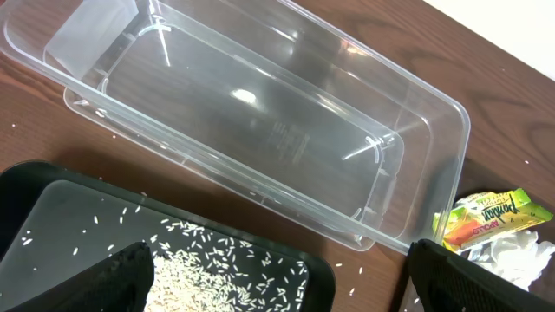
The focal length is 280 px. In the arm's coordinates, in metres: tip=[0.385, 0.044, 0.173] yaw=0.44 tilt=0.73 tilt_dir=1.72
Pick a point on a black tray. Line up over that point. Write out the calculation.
Black tray: at (26, 178)
Spot straight below the gripper: (230, 236)
Gap right in the image ≈ -0.162 m
Gap up in the image ≈ 0.043 m
Image right, in the arm's axes = (cos(yaw), sin(yaw)) = (cos(0.44), sin(0.44)) = (0.905, 0.426)
Image up, in the arm's axes = (-sin(yaw), cos(yaw)) = (-0.426, 0.905)
Move = gap right × image right + gap up × image up = -0.162 × (0.905, 0.426) + 0.043 × (-0.426, 0.905) = (-0.165, -0.030) m
Goal = tip + move = (0.385, 0.044) + (-0.165, -0.030) = (0.220, 0.014) m
Length of the move = √((-0.165)² + (-0.030)²) = 0.168 m
Lined up to begin with (within 0.02 m)? 0.168 ≥ 0.02, so no
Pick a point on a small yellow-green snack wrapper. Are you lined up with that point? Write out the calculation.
Small yellow-green snack wrapper: at (490, 215)
Spot straight below the gripper: (230, 236)
Gap right in the image ≈ 0.293 m
Gap up in the image ≈ 0.023 m
Image right, in the arm's axes = (cos(yaw), sin(yaw)) = (cos(0.44), sin(0.44)) = (0.905, 0.426)
Image up, in the arm's axes = (-sin(yaw), cos(yaw)) = (-0.426, 0.905)
Move = gap right × image right + gap up × image up = 0.293 × (0.905, 0.426) + 0.023 × (-0.426, 0.905) = (0.255, 0.146) m
Goal = tip + move = (0.385, 0.044) + (0.255, 0.146) = (0.640, 0.190) m
Length of the move = √(0.255² + 0.146²) = 0.294 m
Lined up (within 0.02 m)? 0.294 ≥ 0.02, so no
